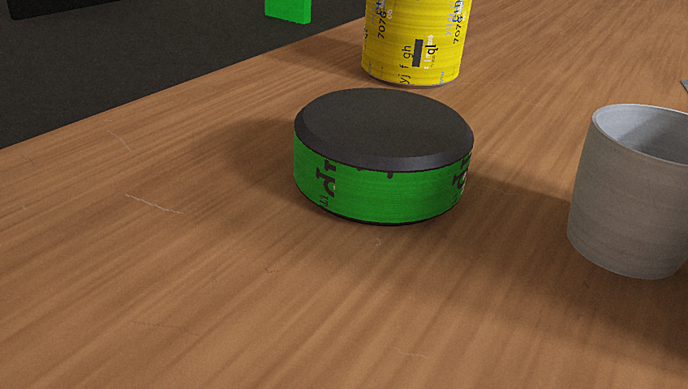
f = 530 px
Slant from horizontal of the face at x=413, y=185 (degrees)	90
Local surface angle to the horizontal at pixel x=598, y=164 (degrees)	87
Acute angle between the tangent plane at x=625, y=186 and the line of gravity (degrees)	3
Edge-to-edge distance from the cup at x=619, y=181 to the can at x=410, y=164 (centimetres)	4.5
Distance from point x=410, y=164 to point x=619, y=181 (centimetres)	7.9
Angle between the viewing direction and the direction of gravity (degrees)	57
